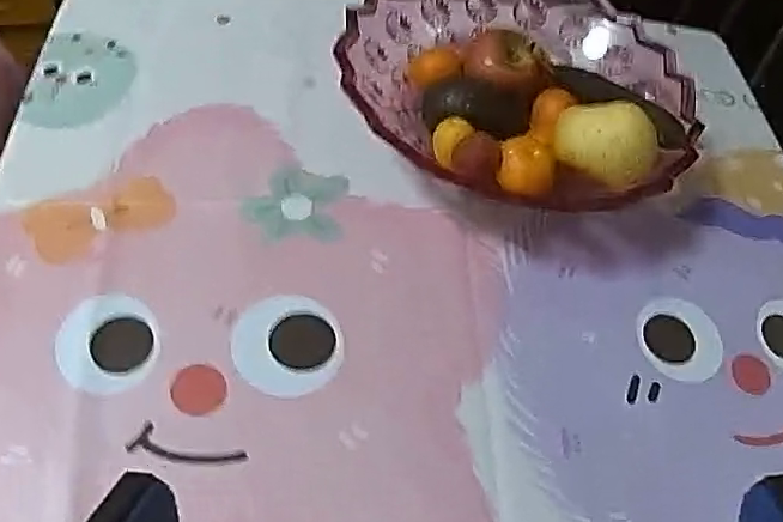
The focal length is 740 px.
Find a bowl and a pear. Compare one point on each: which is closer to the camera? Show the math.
Bowl: pixel (424, 12), depth ≈ 57.4 cm
Pear: pixel (609, 141), depth ≈ 44.9 cm
Comparison: 44.9 < 57.4
Closer: pear
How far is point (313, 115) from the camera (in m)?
0.547
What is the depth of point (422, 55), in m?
0.542
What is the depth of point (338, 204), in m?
0.504
